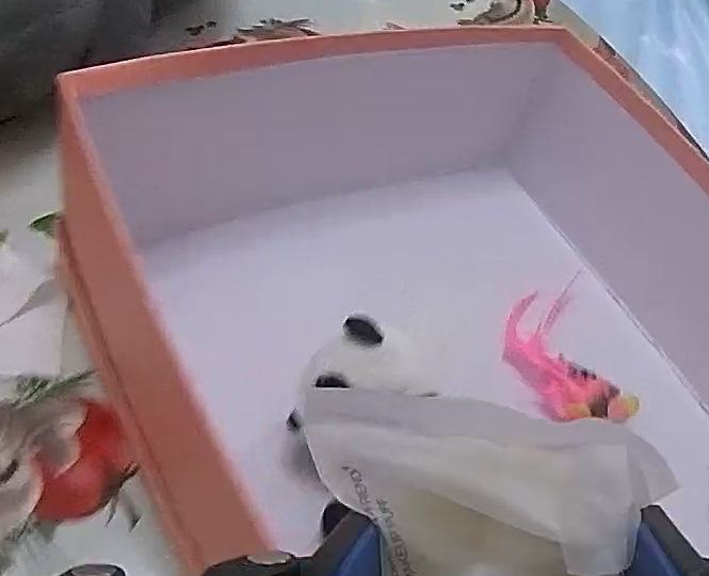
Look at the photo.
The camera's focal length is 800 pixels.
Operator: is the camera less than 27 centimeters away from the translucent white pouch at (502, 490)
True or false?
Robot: True
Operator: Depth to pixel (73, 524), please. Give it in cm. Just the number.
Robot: 32.8
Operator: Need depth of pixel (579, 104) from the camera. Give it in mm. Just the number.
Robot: 478
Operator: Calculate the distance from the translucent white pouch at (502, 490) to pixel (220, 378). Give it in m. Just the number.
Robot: 0.271
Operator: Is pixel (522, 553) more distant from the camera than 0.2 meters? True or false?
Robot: False
